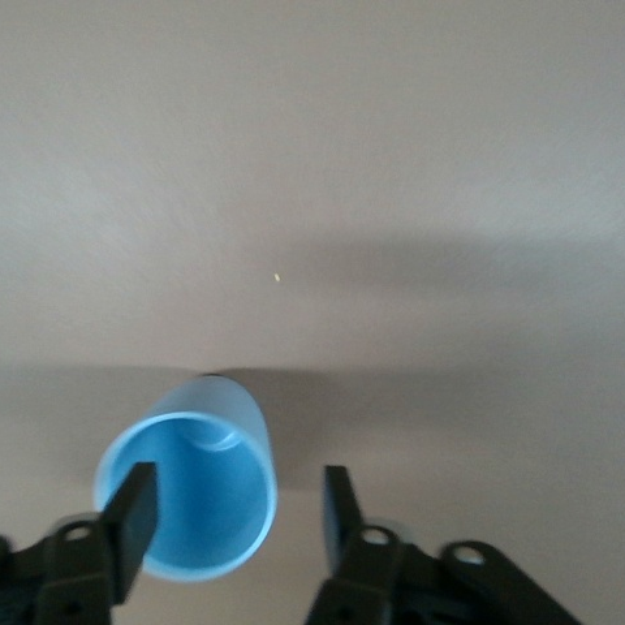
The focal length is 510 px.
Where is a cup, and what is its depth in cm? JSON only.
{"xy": [205, 436], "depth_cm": 31.2}
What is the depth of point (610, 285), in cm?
30.0
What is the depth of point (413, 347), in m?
0.31
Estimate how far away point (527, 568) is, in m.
0.33
